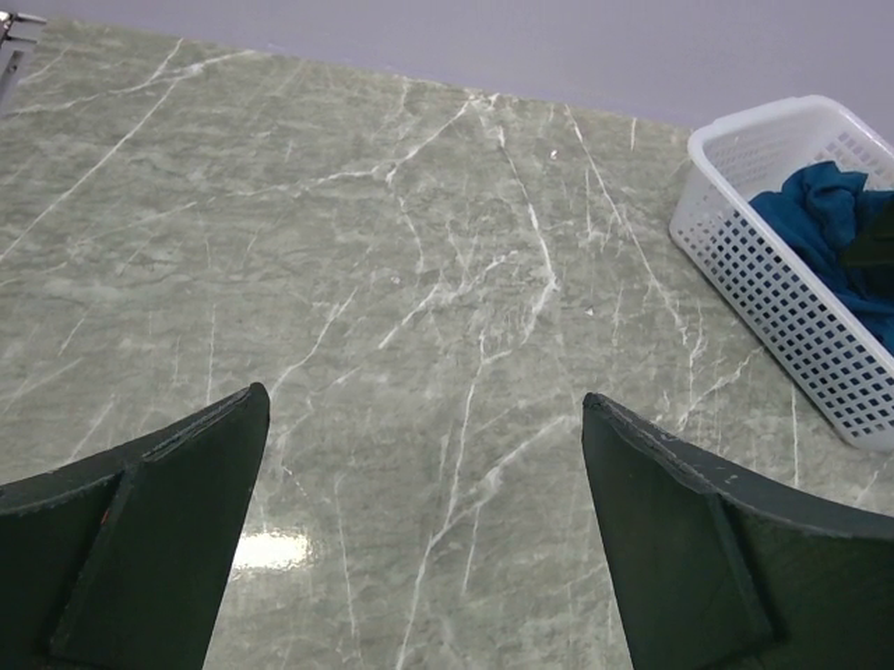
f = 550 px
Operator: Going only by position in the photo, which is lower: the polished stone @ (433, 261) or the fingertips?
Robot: the fingertips
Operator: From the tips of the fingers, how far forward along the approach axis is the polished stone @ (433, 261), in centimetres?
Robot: about 27.6 cm
